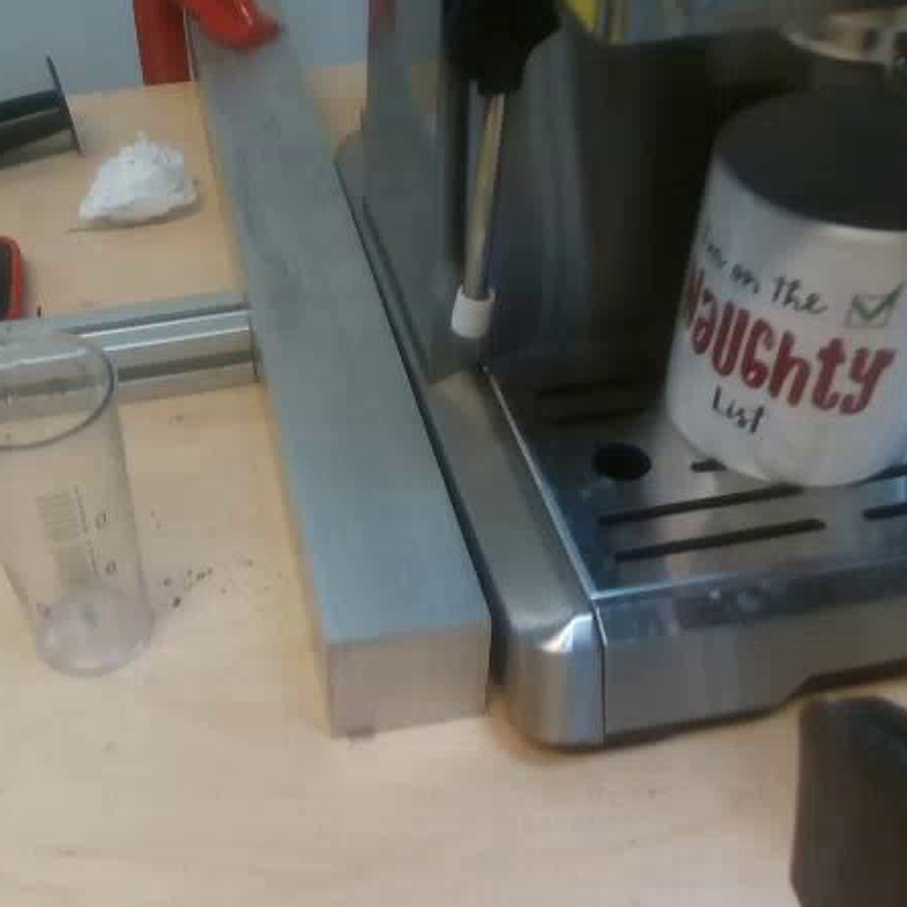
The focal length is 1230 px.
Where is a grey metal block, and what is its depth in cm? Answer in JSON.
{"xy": [345, 447], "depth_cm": 42.4}
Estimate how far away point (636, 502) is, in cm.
38.9
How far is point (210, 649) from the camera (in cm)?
42.3
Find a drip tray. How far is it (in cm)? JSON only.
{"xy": [708, 551], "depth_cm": 37.7}
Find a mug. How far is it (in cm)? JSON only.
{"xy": [804, 306], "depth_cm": 34.4}
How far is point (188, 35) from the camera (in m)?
0.650
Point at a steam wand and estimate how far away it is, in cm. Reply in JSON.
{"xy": [473, 225], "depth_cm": 39.2}
